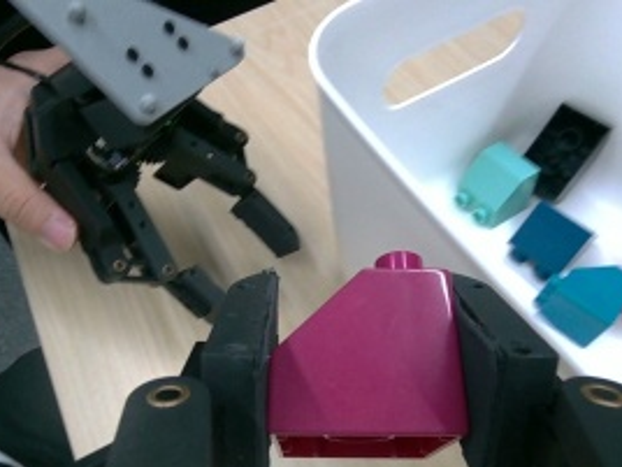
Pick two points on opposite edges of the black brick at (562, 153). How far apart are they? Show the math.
Real size ≈ 2.9 cm
Opposite edges: (539, 136), (580, 167)
Size in the image = √((580 - 539)² + (167 - 136)²) = 51 px
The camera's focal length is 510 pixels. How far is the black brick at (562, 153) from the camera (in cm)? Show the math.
Distance = focal length · real size / size in the image = 510 · 2.9 / 51 = 29.0 cm
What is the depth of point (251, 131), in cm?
37.2
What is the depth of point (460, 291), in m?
0.092
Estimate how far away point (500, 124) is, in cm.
30.0
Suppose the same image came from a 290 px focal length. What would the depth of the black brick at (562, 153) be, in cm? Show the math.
Distance = focal length · real size / size in the image = 290 · 2.9 / 51 = 16.5 cm
